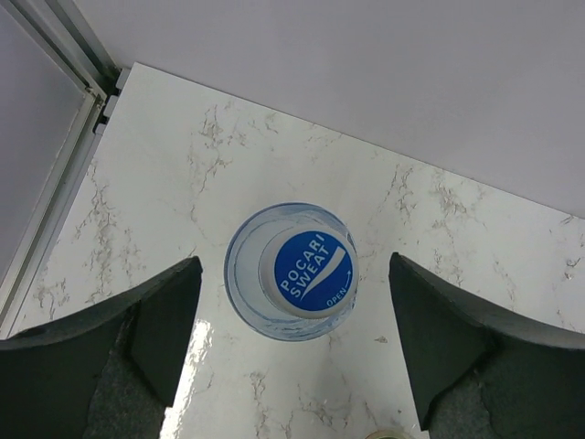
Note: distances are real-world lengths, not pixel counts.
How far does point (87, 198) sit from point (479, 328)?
0.32 meters

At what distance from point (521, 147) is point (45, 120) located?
39.6 centimetres

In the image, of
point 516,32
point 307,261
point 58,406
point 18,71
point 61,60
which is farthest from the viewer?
point 61,60

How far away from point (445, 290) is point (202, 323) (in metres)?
0.24

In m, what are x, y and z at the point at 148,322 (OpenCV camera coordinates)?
(-0.041, 0.028, 0.098)

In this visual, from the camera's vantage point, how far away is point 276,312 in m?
0.14

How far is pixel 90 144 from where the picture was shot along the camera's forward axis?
13.23 inches

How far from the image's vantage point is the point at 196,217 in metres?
0.31

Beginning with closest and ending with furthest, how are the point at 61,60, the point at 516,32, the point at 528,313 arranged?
the point at 516,32 < the point at 61,60 < the point at 528,313

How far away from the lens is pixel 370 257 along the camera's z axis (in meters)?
0.33

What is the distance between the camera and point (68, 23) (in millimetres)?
269

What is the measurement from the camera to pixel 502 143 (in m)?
0.27

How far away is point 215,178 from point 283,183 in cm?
6.1

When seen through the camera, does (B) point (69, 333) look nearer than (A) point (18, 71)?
Yes

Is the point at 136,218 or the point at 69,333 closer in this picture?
the point at 69,333

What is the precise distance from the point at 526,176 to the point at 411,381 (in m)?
0.26

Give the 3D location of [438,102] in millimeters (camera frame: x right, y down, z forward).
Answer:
(98, -83, 250)

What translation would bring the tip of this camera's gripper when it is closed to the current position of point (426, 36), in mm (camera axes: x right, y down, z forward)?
(72, -120, 46)

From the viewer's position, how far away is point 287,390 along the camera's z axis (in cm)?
29.9

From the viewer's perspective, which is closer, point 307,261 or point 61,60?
point 307,261

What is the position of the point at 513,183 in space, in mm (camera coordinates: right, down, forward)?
(200, -35, 330)

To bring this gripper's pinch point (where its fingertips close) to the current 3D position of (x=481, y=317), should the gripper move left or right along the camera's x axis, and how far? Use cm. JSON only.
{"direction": "right", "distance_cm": 4.5}

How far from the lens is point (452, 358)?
0.295ft

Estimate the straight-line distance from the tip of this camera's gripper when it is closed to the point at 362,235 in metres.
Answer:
0.19

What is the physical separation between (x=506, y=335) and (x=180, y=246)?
27.5 centimetres

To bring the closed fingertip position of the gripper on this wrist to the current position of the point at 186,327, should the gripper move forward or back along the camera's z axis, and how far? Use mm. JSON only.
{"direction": "back", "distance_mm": 20}

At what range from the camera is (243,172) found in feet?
1.05
